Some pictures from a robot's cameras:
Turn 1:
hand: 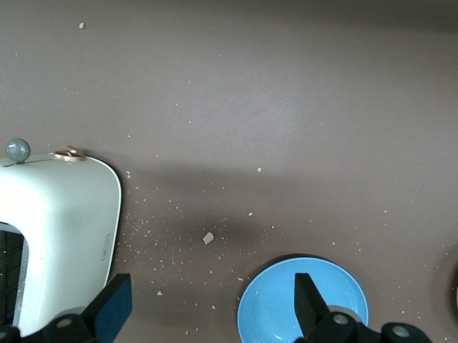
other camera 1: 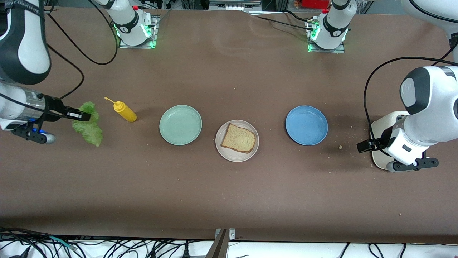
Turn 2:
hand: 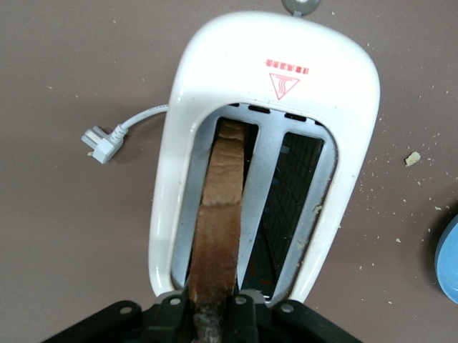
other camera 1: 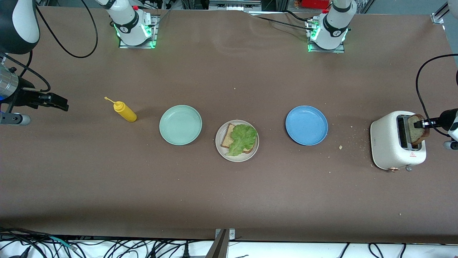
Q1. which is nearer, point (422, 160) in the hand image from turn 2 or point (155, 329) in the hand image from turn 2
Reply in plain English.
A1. Point (155, 329) in the hand image from turn 2 is closer.

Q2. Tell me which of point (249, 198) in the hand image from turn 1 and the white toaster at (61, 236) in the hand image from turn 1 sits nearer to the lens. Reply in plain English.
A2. The white toaster at (61, 236) in the hand image from turn 1, I think.

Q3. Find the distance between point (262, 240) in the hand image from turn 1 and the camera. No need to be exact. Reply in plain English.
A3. I'd say 43 cm.

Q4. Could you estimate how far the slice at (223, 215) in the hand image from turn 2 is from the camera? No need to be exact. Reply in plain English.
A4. About 13 cm from the camera.

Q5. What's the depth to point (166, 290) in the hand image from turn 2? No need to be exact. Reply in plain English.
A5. Close to 20 cm.

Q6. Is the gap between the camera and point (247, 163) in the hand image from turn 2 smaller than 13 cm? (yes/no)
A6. No.

